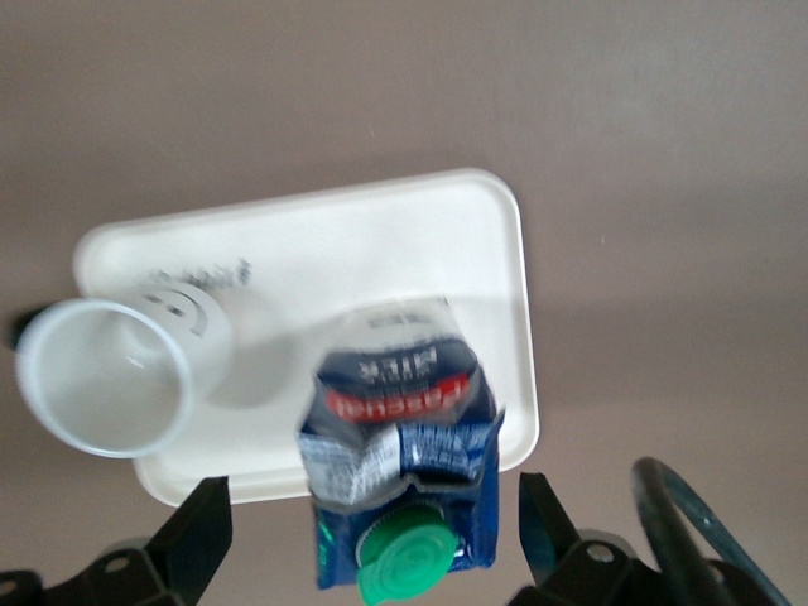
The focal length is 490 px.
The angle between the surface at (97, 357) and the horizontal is 83 degrees.
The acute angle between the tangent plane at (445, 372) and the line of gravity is 7 degrees.
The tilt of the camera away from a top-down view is 13 degrees.
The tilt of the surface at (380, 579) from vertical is 88 degrees.
